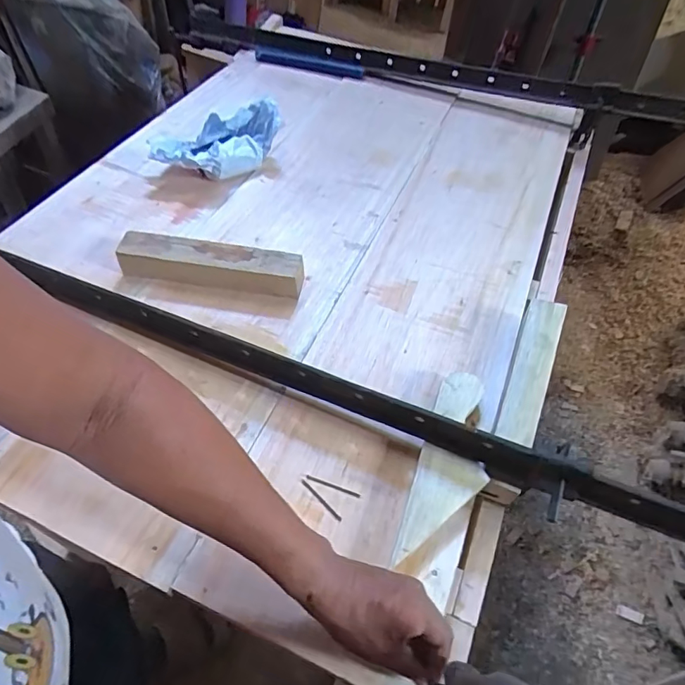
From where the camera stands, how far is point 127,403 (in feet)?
1.107

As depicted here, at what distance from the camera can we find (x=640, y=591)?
115.3 centimetres

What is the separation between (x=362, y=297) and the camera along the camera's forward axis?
2.376 ft

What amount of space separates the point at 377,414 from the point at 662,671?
1016mm

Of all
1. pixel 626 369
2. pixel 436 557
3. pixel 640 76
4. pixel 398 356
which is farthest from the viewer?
pixel 640 76

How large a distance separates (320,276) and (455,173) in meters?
0.378

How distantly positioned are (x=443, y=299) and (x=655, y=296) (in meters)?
1.257

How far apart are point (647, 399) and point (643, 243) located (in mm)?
617

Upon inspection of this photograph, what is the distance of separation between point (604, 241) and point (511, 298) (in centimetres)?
127.3

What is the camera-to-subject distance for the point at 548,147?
38.34 inches

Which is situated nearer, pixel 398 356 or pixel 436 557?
pixel 436 557

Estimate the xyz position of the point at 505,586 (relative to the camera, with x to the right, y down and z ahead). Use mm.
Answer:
(405, 609, 1194)

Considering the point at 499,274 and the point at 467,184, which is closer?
the point at 499,274

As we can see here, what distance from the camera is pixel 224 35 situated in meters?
1.219

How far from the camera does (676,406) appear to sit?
1.344 meters

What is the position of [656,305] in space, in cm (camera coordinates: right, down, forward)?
(101.3, -11.8, 159.5)

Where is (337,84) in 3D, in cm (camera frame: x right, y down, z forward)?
(-1.2, -57.4, 110.6)

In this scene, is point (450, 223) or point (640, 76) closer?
point (450, 223)

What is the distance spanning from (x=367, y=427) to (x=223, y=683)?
0.813 m

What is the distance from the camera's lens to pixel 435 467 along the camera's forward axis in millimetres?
545

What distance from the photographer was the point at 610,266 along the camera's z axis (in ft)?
5.705

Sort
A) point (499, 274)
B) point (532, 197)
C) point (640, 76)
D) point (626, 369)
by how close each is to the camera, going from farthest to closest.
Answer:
point (640, 76) → point (626, 369) → point (532, 197) → point (499, 274)

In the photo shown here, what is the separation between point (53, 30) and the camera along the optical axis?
1.561m
